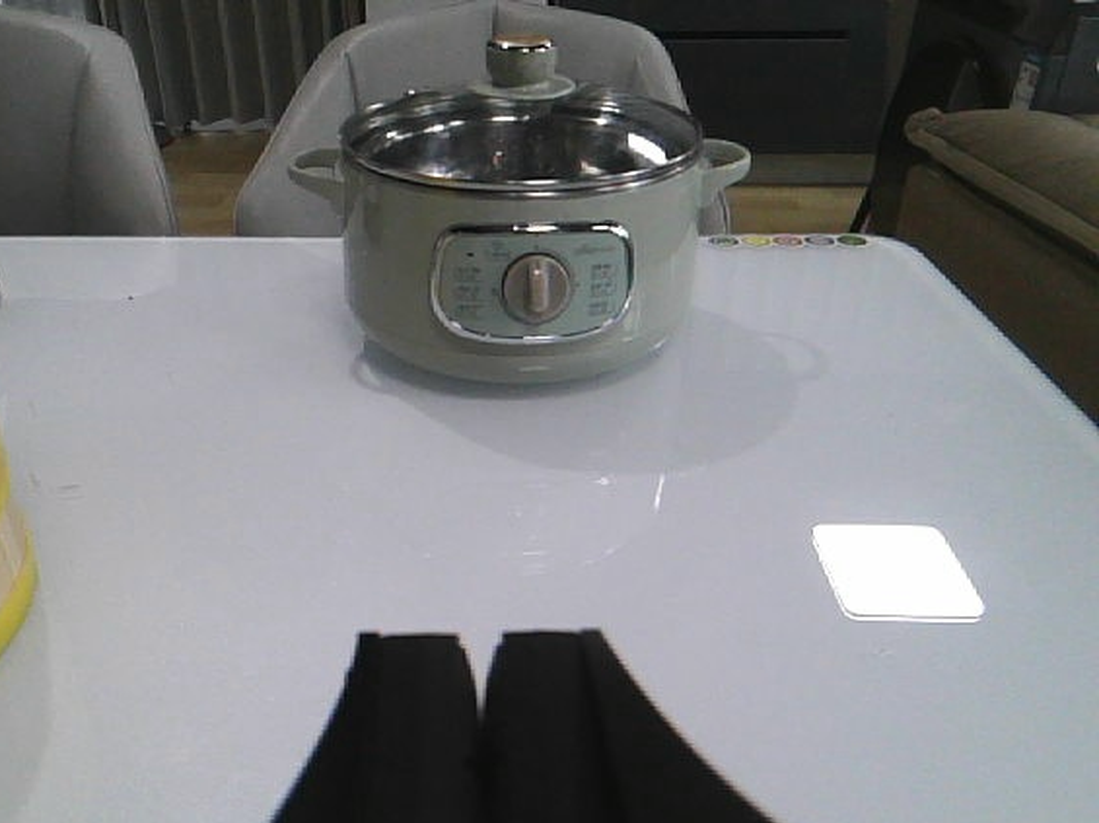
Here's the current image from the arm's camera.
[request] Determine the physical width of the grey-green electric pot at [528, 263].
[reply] 0.26 metres
